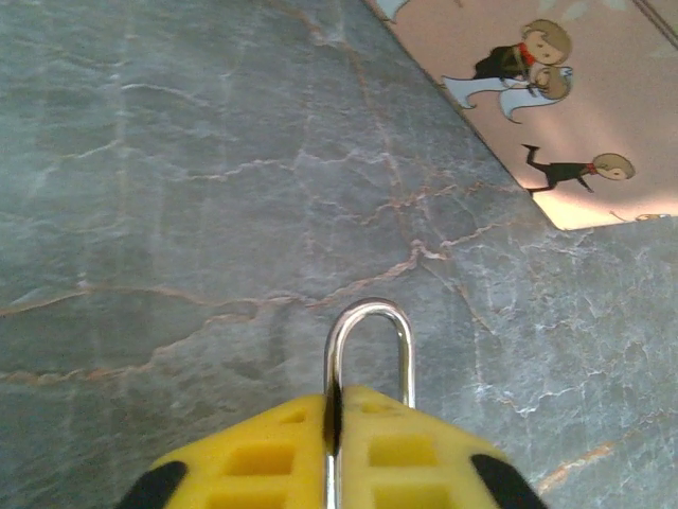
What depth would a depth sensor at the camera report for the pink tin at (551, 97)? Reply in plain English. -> Roughly 0.119m from the viewpoint.
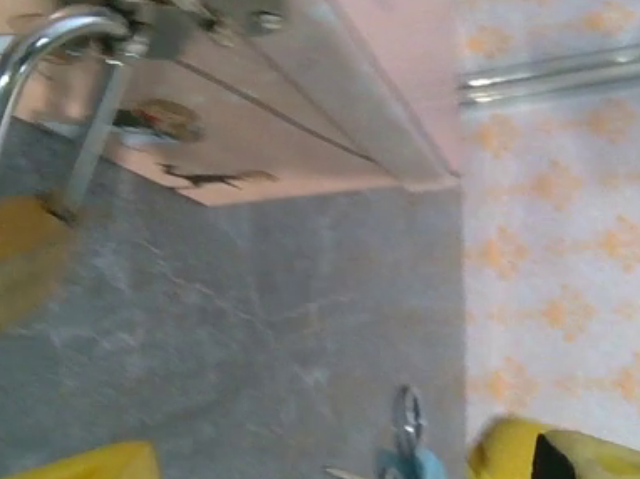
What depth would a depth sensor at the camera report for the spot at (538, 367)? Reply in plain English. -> Roughly 0.655m from the viewpoint.
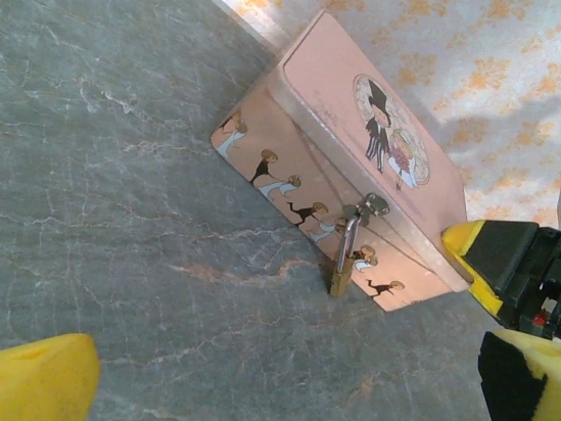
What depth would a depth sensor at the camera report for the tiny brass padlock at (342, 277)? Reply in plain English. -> Roughly 0.333m from the viewpoint.
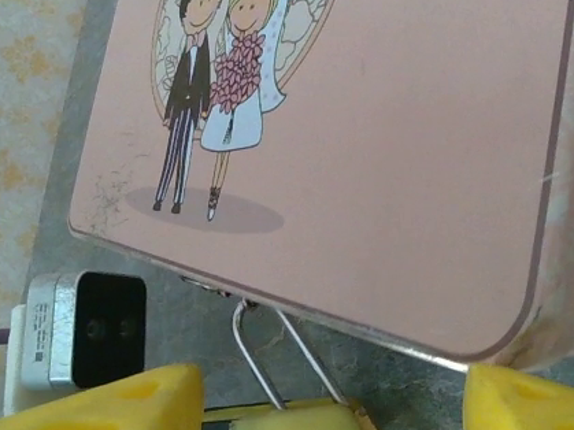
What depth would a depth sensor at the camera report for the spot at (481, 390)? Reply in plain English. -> Roughly 0.082m from the viewpoint.
